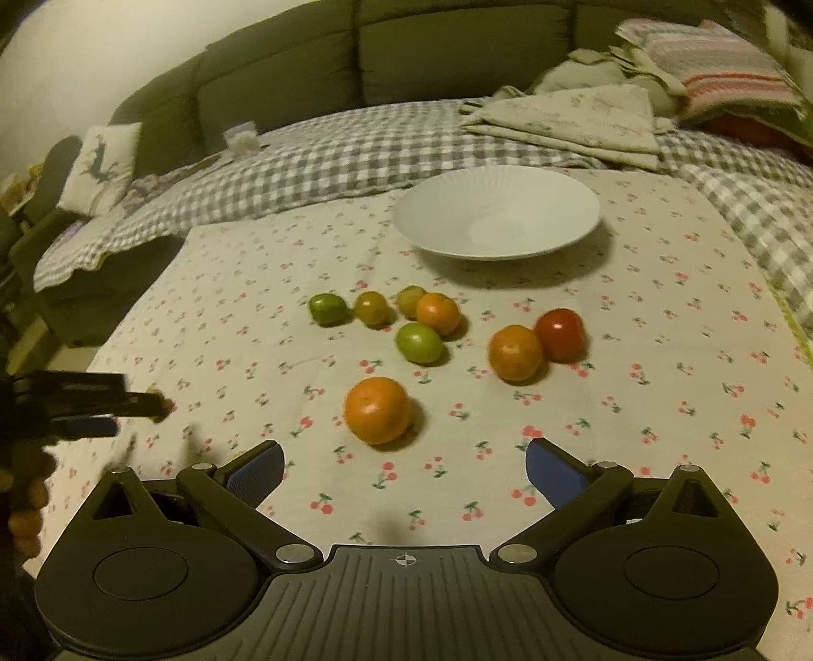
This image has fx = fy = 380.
1. The large orange: how wide?
a) 4.1cm
b) 2.6cm
a) 4.1cm
2. Distance of the empty white bowl from the lens?
a) 40.4cm
b) 20.9cm
a) 40.4cm
3. How far does the large orange lie from the point of view of this shot?
a) 22.0cm
b) 46.9cm
a) 22.0cm
4. Please estimate how far the large orange at column 377, row 410 lies from the green sofa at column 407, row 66.
a) 97.7cm
b) 198.0cm
c) 48.2cm
a) 97.7cm
5. From the green fruit at column 419, row 343, how far is the checked blanket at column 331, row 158?
a) 20.6cm
b) 10.0cm
c) 42.2cm
c) 42.2cm
6. How far away from the viewer does the green fruit sit?
a) 58.4cm
b) 26.7cm
b) 26.7cm
